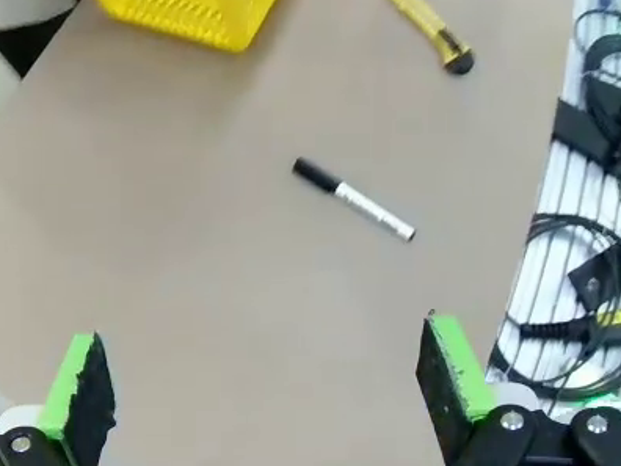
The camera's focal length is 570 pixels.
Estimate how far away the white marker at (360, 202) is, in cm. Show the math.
Physical span ≈ 13.5 cm
Edges: (295, 163), (413, 234)
Span in the image = √((413 - 295)² + (234 - 163)²) = 138 px
Depth = focal length · physical span / span in the image = 570 · 13.5 / 138 = 55.8 cm
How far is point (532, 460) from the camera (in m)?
0.085
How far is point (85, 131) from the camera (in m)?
0.618
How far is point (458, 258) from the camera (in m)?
0.511
